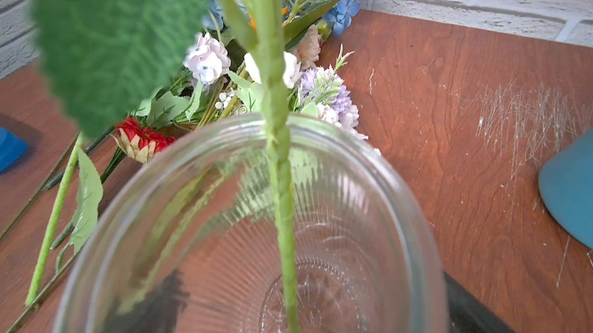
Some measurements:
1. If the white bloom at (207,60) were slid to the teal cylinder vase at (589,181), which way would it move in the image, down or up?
down
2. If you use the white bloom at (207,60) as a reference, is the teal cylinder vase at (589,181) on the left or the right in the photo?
right
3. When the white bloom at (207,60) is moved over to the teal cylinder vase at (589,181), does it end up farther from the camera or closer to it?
closer
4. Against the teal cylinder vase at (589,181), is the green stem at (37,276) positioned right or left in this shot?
left
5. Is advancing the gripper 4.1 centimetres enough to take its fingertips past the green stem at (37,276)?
No.
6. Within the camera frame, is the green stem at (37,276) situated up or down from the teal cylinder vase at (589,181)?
down
